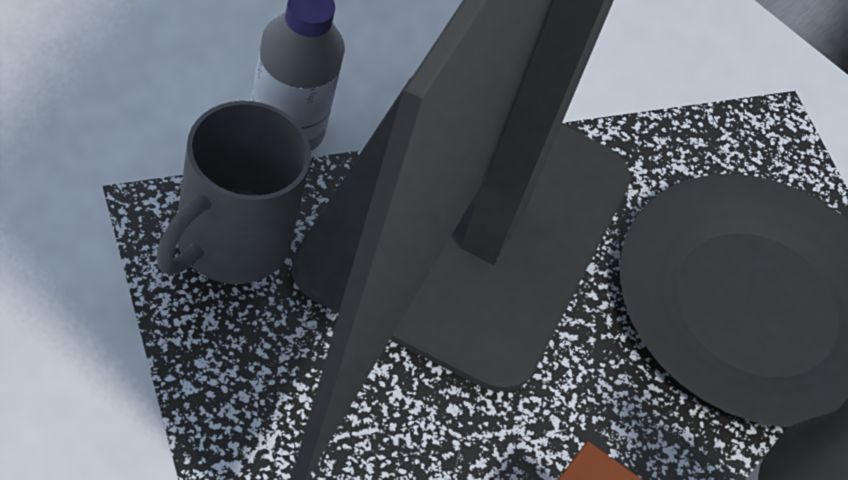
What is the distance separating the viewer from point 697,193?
115.2cm

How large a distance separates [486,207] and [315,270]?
4.54 inches

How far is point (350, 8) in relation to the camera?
3.954ft

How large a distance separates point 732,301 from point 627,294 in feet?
0.258

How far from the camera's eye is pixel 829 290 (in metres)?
1.138

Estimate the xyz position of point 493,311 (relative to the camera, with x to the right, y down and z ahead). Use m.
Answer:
(0.044, 0.046, 1.068)

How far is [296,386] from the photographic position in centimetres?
102.0

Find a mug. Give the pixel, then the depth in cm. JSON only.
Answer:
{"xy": [228, 220], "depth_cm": 99.8}

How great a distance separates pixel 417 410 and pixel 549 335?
102 mm

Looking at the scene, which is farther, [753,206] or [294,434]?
[753,206]

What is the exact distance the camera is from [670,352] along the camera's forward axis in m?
1.073

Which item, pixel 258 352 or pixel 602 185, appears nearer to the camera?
pixel 258 352

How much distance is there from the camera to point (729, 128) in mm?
1210

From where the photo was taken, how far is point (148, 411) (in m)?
0.992

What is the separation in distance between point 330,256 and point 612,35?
0.311m

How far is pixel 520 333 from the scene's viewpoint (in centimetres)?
106.2

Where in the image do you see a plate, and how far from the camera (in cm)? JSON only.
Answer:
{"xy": [743, 295], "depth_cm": 112.2}

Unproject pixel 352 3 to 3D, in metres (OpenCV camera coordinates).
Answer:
(-0.052, -0.171, 1.208)
